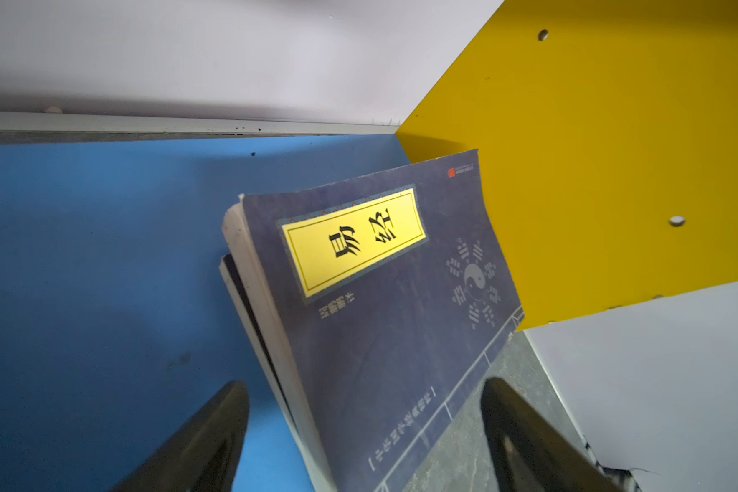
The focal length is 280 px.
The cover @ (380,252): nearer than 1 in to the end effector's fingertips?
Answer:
no
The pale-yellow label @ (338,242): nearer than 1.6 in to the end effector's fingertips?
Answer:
no
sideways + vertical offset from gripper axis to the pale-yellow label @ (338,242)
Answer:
left by 0.4 in, up by 1.0 in
